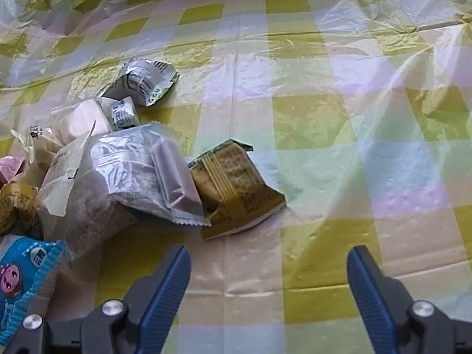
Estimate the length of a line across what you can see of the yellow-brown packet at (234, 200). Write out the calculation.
Actual size: about 5.1 cm
Edge pixels: (208, 150), (250, 228)
Size in pixels = sqrt((250 - 208)^2 + (228 - 150)^2) = 89 px
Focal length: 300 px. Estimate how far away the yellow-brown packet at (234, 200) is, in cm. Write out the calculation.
Depth = focal length * actual size / size in pixels = 300 * 5.1 / 89 = 17.2 cm
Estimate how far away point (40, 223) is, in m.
0.147
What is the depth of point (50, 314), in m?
0.136
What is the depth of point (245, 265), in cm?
15.5
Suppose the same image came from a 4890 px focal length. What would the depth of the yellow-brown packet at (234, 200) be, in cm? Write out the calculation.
Depth = focal length * actual size / size in pixels = 4890 * 5.1 / 89 = 280.2 cm
